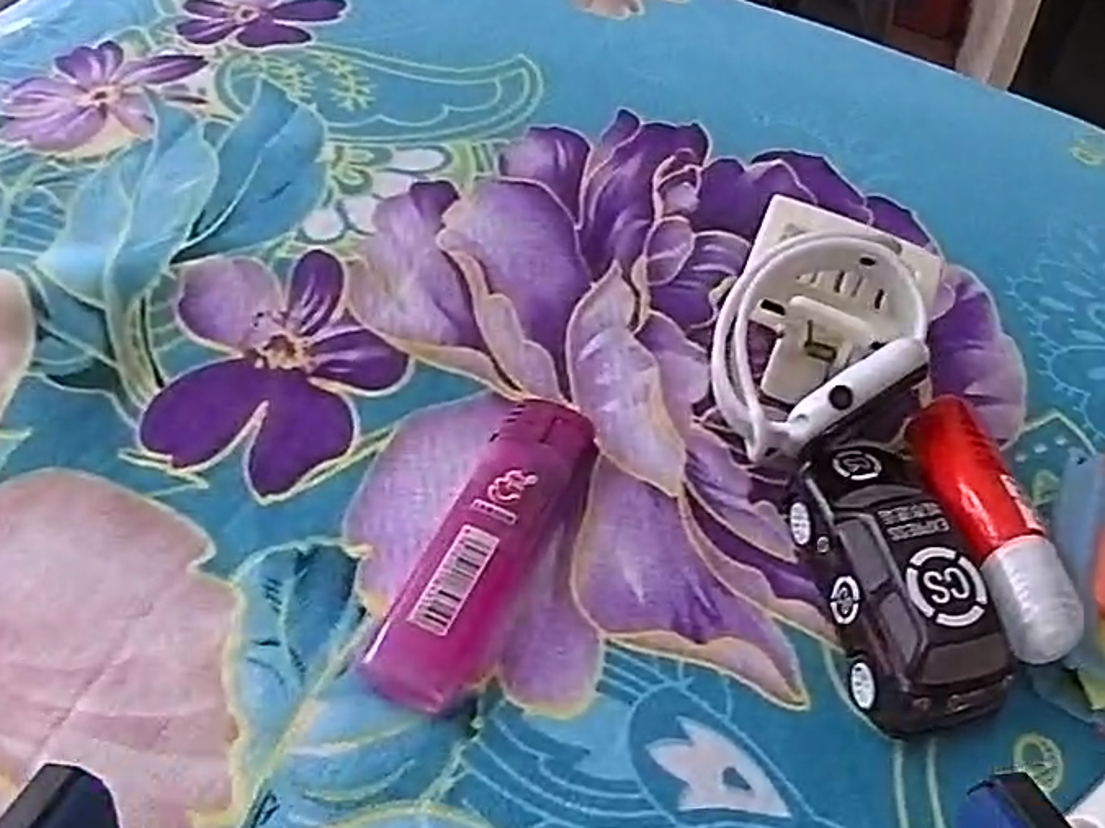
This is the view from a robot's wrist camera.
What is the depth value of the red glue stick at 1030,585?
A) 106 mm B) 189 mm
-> B
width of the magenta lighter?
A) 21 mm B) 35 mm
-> A
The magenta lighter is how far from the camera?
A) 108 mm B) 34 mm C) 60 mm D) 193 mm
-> D
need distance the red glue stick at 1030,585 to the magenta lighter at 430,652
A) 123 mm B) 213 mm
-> A
